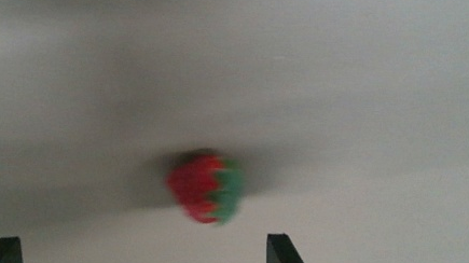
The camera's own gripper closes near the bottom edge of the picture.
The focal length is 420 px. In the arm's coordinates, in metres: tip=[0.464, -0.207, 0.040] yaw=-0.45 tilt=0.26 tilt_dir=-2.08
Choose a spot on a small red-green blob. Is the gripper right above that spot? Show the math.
Small red-green blob: at (206, 184)
Where the gripper would land: (152, 192)
Error right in the picture ~ 0.026 m
Error up in the picture ~ 0.013 m
Picture right, in the arm's axes = (cos(yaw), sin(yaw)) = (cos(-0.45), sin(-0.45)) = (0.900, -0.435)
Picture up, in the arm's axes = (-sin(yaw), cos(yaw)) = (0.435, 0.900)
Move = error right * picture right + error up * picture up = 0.026 * (0.900, -0.435) + 0.013 * (0.435, 0.900) = (0.029, 0.000) m
Target = tip + move = (0.464, -0.207) + (0.029, 0.000) = (0.493, -0.207) m
Length of the move = sqrt(0.029**2 + 0.000**2) = 0.029 m
Lined up (within 0.02 m)? 0.029 >= 0.02, so no
